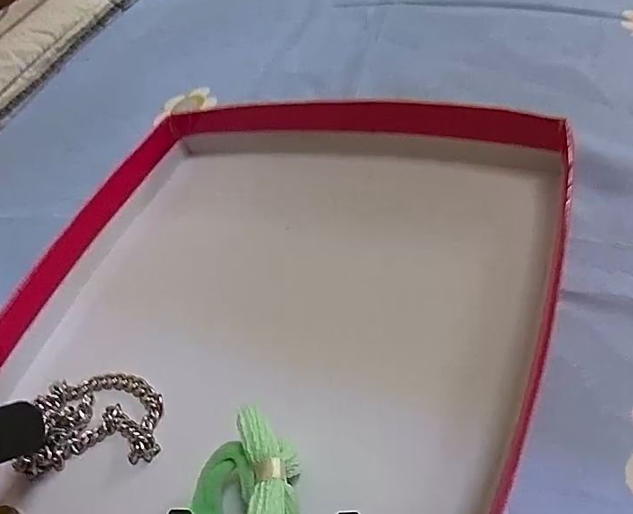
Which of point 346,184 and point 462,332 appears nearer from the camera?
point 462,332

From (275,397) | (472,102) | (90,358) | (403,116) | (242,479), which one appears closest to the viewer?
(242,479)

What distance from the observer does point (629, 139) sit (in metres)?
0.223

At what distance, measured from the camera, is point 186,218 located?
0.867ft

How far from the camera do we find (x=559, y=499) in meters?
0.129

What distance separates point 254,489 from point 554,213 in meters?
0.154

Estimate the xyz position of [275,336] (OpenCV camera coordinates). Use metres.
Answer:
(-0.015, 0.029, 0.196)

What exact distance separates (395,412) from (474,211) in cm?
9.5

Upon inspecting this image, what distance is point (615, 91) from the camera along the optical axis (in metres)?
0.249

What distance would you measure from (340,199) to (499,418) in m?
0.123

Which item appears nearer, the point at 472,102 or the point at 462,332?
the point at 462,332

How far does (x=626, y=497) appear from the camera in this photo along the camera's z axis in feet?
0.406

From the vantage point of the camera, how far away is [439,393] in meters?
0.163

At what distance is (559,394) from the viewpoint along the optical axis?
0.152 metres

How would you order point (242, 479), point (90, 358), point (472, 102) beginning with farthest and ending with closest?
point (472, 102) > point (90, 358) > point (242, 479)

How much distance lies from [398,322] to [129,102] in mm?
302

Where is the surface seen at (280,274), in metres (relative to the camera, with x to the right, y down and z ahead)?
(-0.014, 0.007, 0.218)

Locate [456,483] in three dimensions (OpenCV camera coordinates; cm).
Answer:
(4.1, 6.2, 14.0)

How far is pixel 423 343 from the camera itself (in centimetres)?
17.8

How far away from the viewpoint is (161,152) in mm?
295

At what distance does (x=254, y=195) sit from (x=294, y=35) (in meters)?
0.183

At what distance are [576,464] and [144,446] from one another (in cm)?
14.1

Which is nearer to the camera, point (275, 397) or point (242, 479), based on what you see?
point (242, 479)
